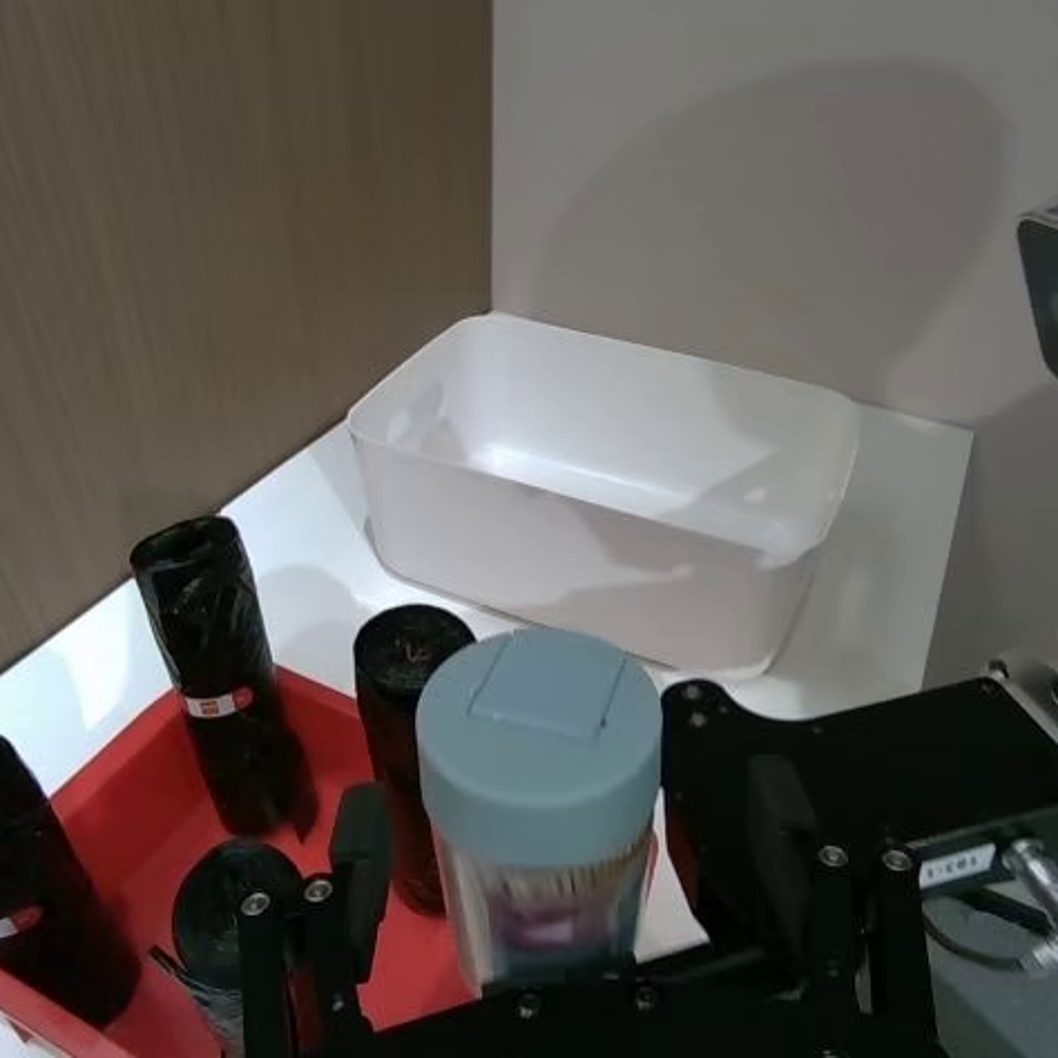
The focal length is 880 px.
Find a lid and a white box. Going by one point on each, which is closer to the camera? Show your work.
Lid: at (541, 722), depth ≈ 16.9 cm
White box: at (561, 521), depth ≈ 49.9 cm
Depths: 16.9 < 49.9
Answer: lid
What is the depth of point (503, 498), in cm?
50.8
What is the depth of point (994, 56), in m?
0.640
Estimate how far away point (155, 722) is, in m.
0.415
